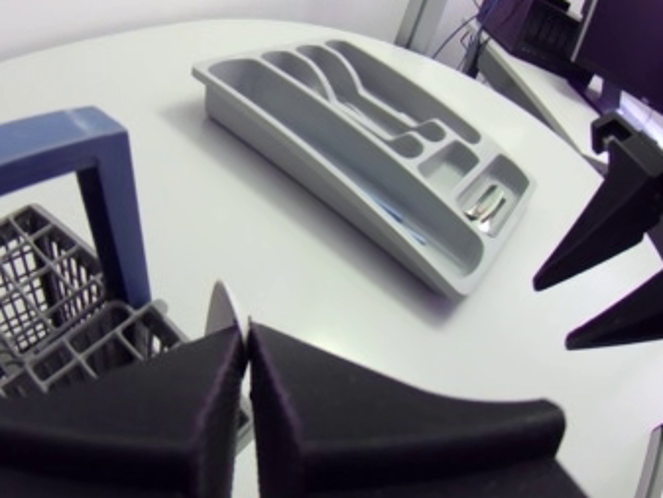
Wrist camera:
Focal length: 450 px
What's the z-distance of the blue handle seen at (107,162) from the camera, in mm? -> 101 mm.
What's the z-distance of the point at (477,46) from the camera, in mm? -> 1246 mm.
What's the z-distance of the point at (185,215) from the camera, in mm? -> 365 mm.
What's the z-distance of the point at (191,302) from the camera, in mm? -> 310 mm.
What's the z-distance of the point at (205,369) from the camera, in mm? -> 70 mm.
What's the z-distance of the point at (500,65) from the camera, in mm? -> 1150 mm.
